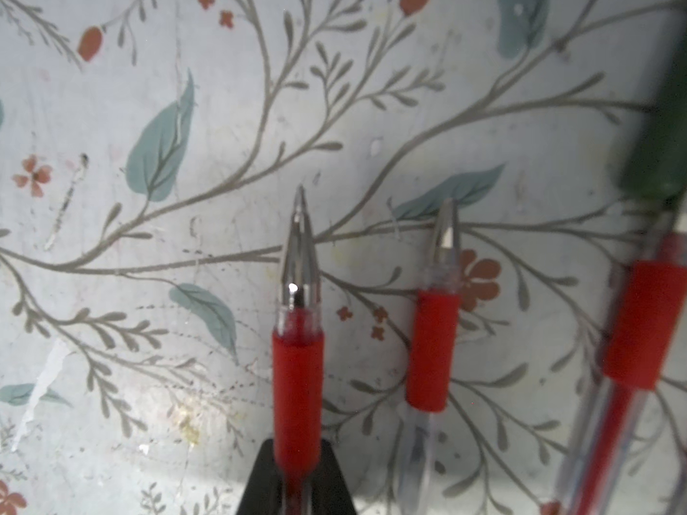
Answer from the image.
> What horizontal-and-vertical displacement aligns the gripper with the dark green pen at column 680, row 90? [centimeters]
right 8.5 centimeters; up 9.0 centimeters
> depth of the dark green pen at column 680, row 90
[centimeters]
7.3 centimeters
